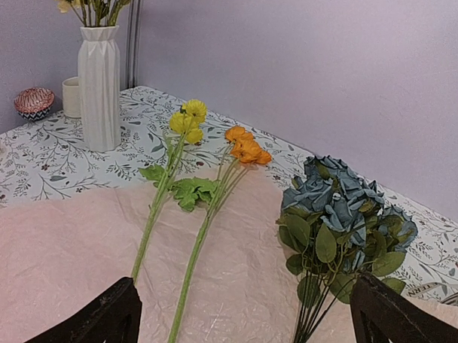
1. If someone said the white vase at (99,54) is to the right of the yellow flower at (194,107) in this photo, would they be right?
No.
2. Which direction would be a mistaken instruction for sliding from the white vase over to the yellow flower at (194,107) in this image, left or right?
Left.
